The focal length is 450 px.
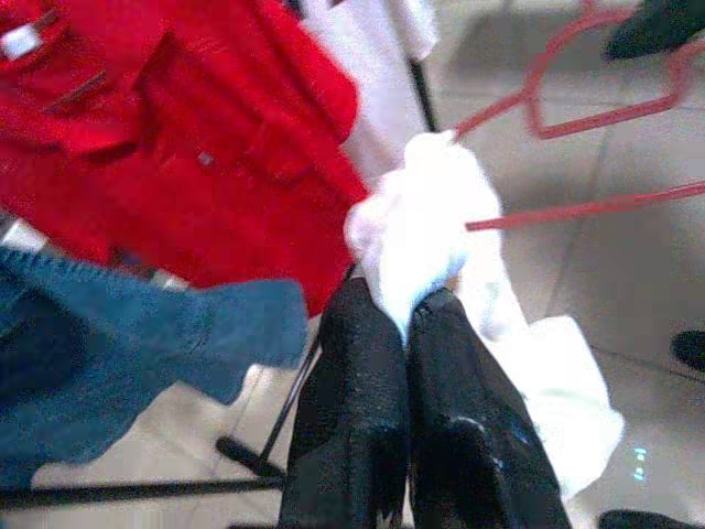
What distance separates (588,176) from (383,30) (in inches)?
20.71

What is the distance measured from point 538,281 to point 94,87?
29.75 inches

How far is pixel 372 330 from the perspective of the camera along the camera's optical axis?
2.75 inches

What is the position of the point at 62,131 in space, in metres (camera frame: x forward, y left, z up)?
(0.410, 0.270, 0.122)

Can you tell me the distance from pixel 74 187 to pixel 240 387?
0.287 metres

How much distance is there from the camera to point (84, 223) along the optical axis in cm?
50.4

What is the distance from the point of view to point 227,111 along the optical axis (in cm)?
45.4

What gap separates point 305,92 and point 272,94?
3.4 centimetres

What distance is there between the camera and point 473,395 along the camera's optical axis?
0.062m

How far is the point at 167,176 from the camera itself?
48.9 centimetres

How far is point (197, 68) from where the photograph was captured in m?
0.409

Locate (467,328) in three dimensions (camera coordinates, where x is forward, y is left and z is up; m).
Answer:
(0.072, -0.018, -0.010)

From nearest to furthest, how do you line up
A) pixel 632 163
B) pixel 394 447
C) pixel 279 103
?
pixel 394 447, pixel 279 103, pixel 632 163

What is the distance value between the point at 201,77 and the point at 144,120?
0.230 feet

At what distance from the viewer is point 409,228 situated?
8.8 cm

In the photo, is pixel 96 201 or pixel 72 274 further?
pixel 96 201

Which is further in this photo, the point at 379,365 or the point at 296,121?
the point at 296,121

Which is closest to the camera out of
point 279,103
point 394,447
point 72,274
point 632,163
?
point 394,447

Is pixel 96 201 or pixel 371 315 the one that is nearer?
pixel 371 315

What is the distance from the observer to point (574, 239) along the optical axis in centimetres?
84.6

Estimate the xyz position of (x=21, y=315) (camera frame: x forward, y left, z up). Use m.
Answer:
(0.311, 0.233, -0.036)

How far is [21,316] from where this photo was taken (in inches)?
12.27

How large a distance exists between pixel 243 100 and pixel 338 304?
422 millimetres
